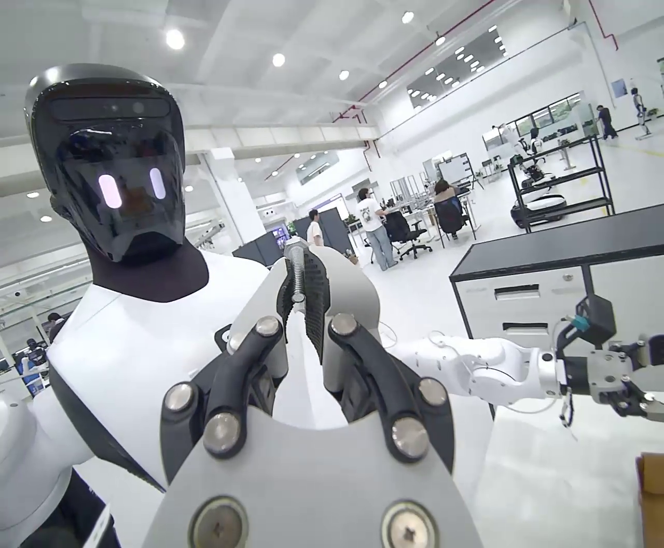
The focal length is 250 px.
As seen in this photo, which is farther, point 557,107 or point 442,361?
point 557,107

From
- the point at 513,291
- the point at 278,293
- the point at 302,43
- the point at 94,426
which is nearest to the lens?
the point at 278,293

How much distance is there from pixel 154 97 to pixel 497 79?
7.53m

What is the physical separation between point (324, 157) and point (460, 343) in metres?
7.11

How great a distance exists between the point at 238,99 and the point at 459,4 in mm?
4965

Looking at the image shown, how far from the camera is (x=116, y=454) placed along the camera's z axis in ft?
0.79

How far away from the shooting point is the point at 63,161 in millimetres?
242

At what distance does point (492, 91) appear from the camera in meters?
5.23

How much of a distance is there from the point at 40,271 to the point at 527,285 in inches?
266.23

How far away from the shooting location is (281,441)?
0.06m

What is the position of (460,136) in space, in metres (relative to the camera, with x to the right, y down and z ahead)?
(3.532, -3.191, 5.886)

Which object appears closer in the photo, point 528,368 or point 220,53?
point 528,368

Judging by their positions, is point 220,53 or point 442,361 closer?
point 442,361

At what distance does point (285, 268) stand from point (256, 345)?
4.7 cm

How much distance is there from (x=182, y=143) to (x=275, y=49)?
5.17 meters

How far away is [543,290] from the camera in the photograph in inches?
26.52

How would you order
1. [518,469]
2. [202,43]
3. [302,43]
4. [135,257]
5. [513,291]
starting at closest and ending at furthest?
[135,257] < [518,469] < [513,291] < [202,43] < [302,43]

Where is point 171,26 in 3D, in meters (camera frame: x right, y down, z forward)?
(-1.883, -3.113, 3.007)

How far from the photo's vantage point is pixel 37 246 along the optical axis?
14.287 feet

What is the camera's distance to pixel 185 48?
3.39 meters

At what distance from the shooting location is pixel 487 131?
5488 mm

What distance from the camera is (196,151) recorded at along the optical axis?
4.59 meters

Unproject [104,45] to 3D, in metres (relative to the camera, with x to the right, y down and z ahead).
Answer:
(-2.645, -2.743, 2.827)
